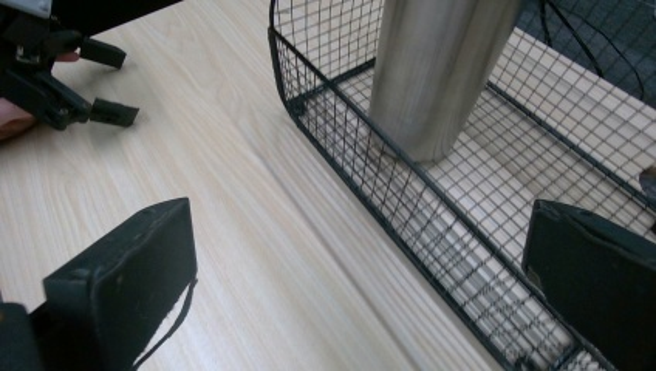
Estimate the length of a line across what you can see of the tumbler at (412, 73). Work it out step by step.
Physical size ≈ 7.9 cm
Opposite edges: (374, 68), (483, 84)
Size in the image = √((483 - 374)² + (84 - 68)²) = 110 px
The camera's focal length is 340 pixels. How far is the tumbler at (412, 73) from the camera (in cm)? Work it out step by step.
Distance = focal length · physical size / size in the image = 340 · 7.9 / 110 = 24.4 cm
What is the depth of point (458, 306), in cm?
25.1
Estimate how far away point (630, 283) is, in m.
0.060
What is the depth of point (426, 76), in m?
0.228
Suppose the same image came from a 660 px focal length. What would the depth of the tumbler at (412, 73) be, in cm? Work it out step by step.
Distance = focal length · physical size / size in the image = 660 · 7.9 / 110 = 47.4 cm
